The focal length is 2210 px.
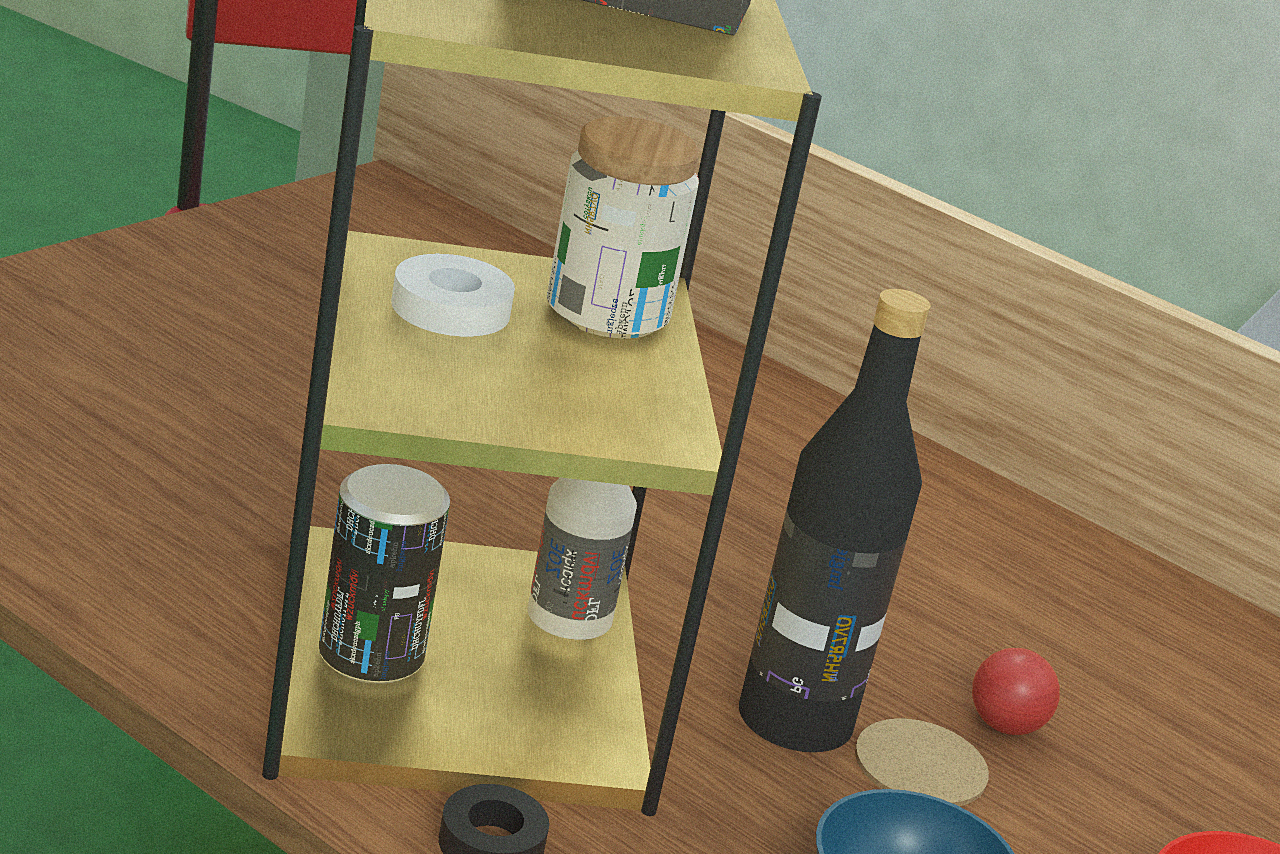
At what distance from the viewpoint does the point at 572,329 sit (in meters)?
1.328

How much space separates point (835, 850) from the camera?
50.62 inches

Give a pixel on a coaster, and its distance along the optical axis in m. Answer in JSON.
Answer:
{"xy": [922, 760], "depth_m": 1.406}

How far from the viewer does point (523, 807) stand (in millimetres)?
1269

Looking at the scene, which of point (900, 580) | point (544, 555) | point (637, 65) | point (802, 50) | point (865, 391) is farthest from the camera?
point (802, 50)

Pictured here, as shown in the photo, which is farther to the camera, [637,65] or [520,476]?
[520,476]

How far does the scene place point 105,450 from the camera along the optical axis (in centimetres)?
156.3

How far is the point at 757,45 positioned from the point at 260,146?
10.370ft

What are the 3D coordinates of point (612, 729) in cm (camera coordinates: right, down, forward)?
(-1.7, 18.5, 135.6)

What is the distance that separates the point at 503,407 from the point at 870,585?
267 mm

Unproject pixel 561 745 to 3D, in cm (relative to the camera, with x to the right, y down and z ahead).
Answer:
(-4.7, 19.2, 133.3)

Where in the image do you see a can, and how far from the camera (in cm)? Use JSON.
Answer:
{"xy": [383, 573], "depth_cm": 131.0}

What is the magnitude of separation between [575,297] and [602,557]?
0.606 feet

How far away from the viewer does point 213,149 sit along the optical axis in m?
4.148

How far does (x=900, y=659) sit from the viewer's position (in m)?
1.512

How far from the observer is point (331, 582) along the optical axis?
4.381 ft

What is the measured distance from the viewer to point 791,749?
1.397 metres

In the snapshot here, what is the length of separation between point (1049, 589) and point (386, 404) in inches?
24.64

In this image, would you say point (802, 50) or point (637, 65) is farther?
point (802, 50)
